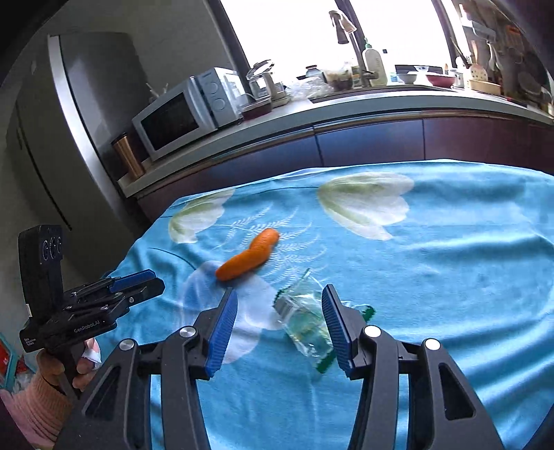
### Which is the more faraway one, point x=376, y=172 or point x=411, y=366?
point x=376, y=172

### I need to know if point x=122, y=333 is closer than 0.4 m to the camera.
yes

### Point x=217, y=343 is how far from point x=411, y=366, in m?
approx. 0.081 m

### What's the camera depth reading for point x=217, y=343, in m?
approx. 0.080 m

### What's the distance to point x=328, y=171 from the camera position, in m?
approx. 0.313 m

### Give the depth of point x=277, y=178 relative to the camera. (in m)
approx. 0.356 m

